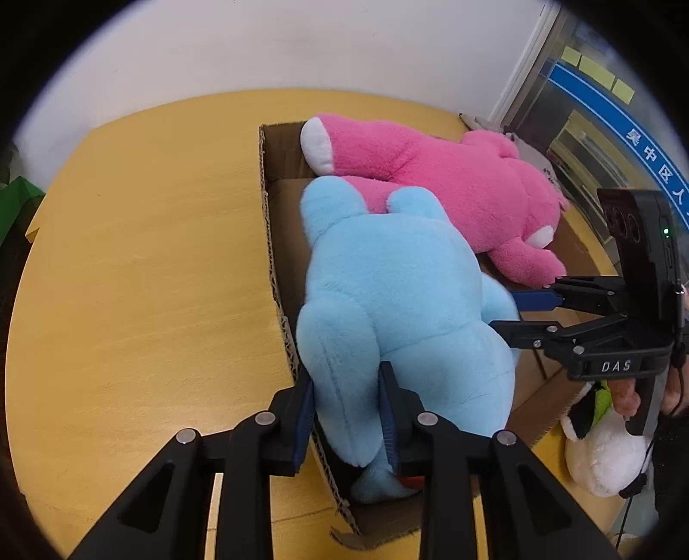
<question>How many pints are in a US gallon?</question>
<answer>Eight pints</answer>
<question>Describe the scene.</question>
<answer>A cardboard box holding a blue plush toy and a pink plush toy sits on a yellowish wooden table. Black gripper jaws reach in from the bottom, and another gripper marked DAS is held by a hand on the right. A black and white plush toy is also partly visible at the right, near a window or glass panel with a blue strip.</answer>
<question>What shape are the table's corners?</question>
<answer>Rounded</answer>
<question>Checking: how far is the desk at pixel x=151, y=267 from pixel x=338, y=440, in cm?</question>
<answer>25.1 centimetres</answer>
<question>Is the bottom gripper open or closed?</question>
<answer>The bottom gripper is partly open, with its jaws around part of the blue plush toy.</answer>
